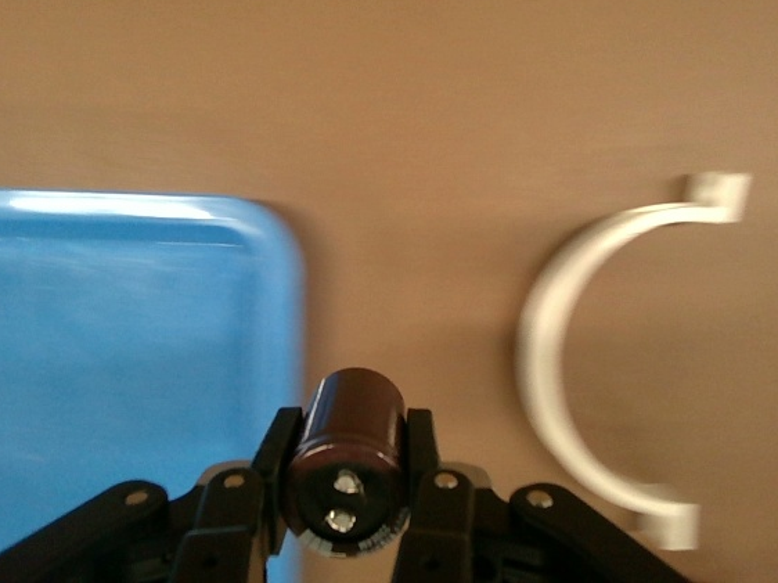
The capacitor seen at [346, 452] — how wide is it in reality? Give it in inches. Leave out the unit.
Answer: 1.1
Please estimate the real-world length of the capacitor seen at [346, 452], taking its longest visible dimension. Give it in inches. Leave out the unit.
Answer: 2.0
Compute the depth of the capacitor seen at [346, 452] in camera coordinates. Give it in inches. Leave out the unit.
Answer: 4.7
